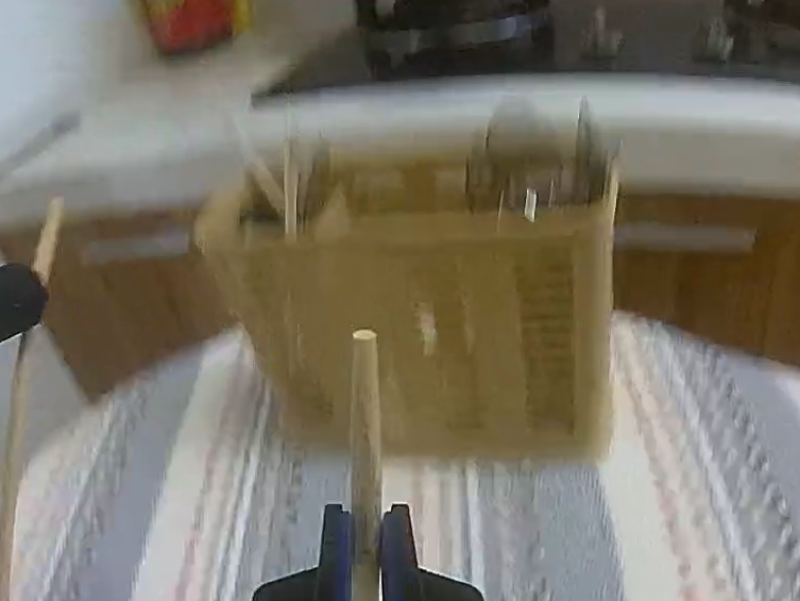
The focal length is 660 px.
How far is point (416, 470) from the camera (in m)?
0.344
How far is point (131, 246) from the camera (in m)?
0.609
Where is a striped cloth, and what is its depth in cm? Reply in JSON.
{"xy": [755, 551], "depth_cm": 25.5}
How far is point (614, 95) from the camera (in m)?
0.421
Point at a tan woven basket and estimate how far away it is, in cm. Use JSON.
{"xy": [484, 306], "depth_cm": 26.7}
